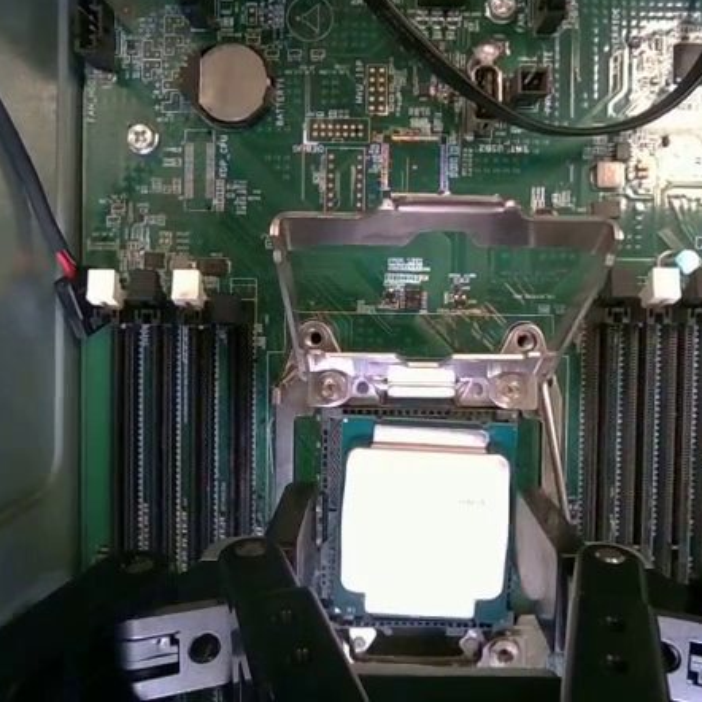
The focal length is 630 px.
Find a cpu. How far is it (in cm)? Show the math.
Pixel: (424, 537)
Edges: (417, 621), (421, 419)
Apparent span = √((421 - 417)² + (621 - 419)²) = 202 px
Real span ≈ 5.3 cm
Distance = focal length × real span / apparent span = 630 × 5.3 / 202 = 16.5 cm
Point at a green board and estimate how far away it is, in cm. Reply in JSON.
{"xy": [385, 83], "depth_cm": 16.6}
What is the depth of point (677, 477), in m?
0.17
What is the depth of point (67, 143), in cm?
16.3
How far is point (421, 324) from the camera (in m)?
0.17
